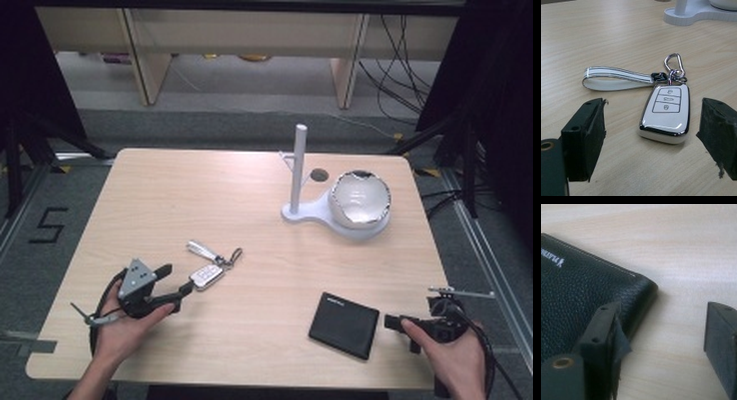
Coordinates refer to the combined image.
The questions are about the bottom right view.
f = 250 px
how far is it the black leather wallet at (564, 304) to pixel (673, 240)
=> 8.2 cm.
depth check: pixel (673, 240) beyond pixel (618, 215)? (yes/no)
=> No.
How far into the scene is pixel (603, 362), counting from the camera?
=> 7.3 cm.
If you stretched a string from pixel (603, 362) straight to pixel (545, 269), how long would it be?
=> 12.6 cm.
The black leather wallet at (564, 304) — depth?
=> 16.2 cm.
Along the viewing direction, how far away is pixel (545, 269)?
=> 17.8 cm.
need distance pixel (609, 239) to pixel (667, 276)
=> 5.7 cm.
